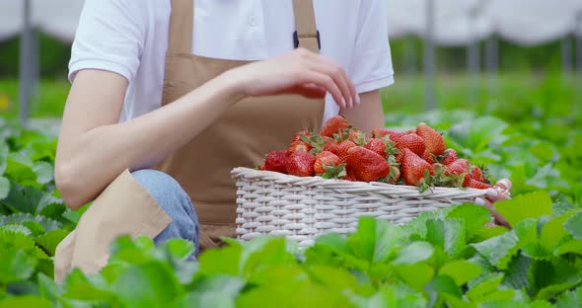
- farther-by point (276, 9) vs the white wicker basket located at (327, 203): 0.9ft
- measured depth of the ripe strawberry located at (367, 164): 4.9ft
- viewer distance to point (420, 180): 4.8ft
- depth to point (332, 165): 4.9ft
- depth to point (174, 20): 5.5ft
